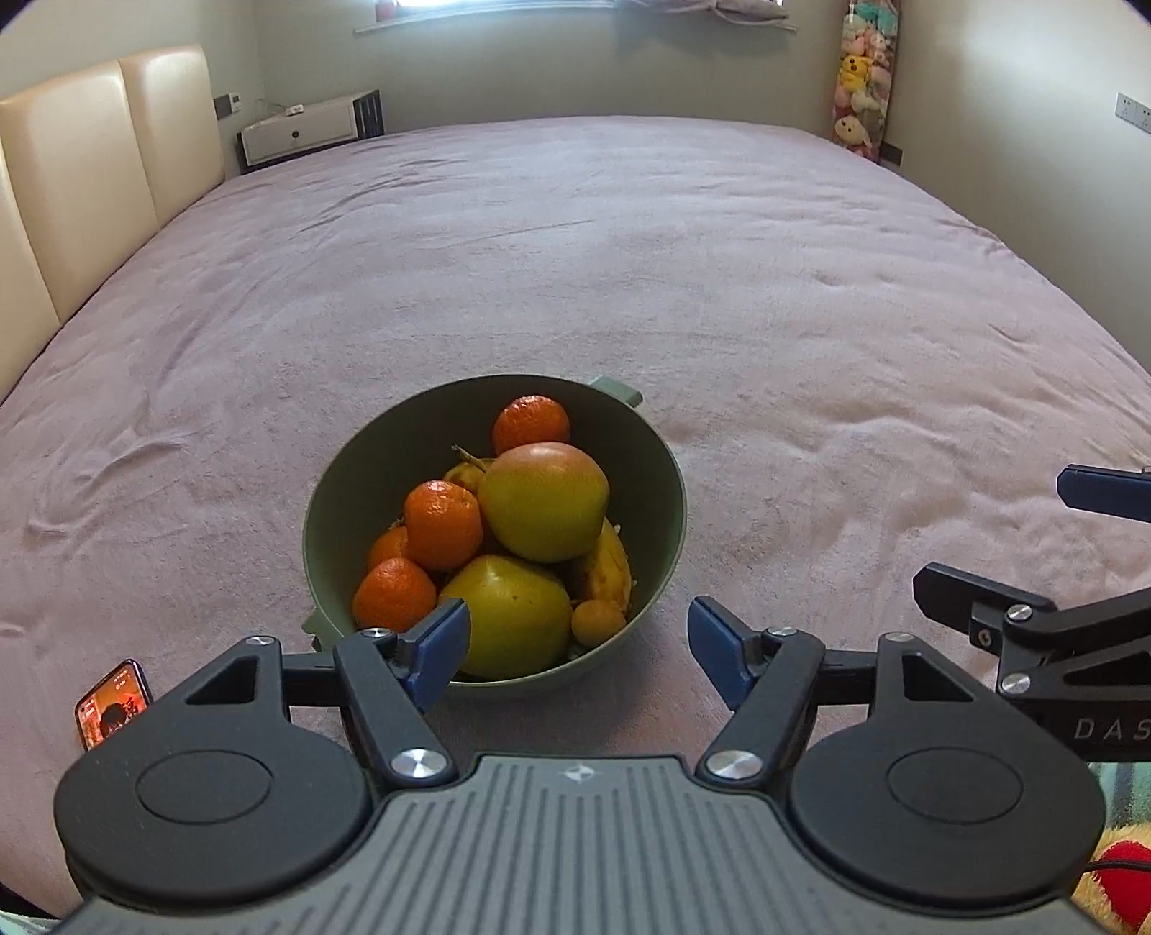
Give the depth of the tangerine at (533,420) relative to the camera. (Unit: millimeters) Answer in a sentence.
From the lens, the tangerine at (533,420) is about 304 millimeters away.
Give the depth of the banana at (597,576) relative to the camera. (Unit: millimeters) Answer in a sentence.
From the lens, the banana at (597,576) is about 280 millimeters away.
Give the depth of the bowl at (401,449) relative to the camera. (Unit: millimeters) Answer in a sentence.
From the lens, the bowl at (401,449) is about 316 millimeters away.
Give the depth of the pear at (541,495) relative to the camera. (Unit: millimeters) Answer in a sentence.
From the lens, the pear at (541,495) is about 261 millimeters away.
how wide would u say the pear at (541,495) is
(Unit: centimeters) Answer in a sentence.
Width-wise, the pear at (541,495) comes in at 6.5 centimeters.
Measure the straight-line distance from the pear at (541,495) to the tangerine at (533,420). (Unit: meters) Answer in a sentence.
As the crow flies, the pear at (541,495) to the tangerine at (533,420) is 0.060 meters.
